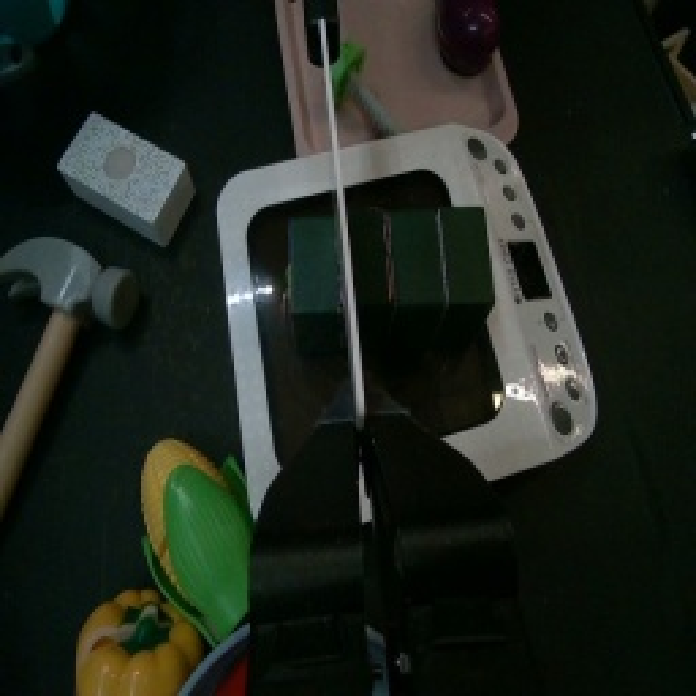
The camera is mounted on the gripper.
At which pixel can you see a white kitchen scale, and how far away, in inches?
259,218, 8.1 inches
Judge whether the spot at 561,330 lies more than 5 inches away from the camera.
yep
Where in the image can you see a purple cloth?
I can't see the purple cloth here.
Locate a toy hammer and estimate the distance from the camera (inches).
69,286, 7.8 inches
